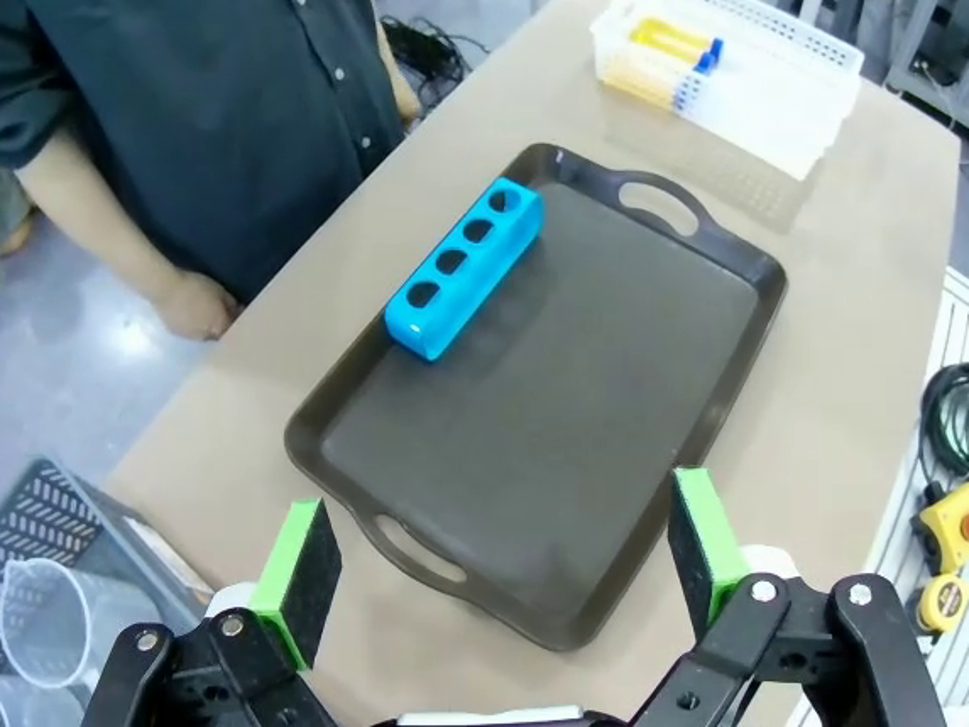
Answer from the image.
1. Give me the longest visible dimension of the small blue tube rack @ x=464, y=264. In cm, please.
17.4cm
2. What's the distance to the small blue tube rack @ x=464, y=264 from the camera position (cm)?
49.6cm
